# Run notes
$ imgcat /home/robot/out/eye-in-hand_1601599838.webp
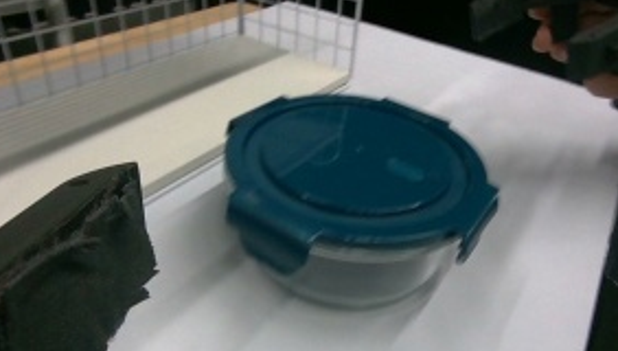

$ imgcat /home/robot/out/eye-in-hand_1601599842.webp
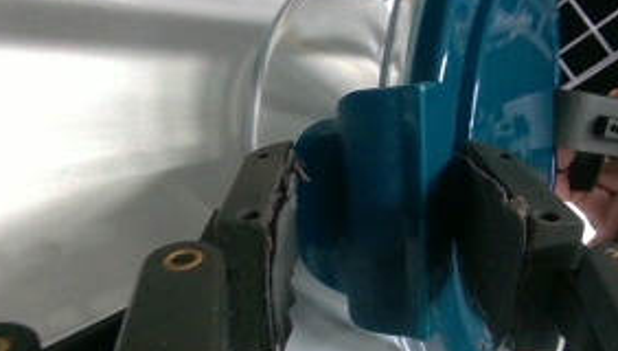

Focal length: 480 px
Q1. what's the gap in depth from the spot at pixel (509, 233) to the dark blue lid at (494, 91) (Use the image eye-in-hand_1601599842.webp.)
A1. 3.0 inches

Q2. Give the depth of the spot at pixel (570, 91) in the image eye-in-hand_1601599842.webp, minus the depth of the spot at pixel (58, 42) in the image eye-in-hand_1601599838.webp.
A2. -11.8 inches

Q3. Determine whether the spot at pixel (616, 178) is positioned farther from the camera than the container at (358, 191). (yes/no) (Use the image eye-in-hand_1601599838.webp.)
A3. Yes

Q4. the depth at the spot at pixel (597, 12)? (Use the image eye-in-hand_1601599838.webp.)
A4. 12.1 inches

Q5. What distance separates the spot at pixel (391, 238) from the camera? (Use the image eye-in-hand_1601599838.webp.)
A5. 8.4 inches

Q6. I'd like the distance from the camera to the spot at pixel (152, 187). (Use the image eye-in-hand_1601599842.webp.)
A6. 5.4 inches

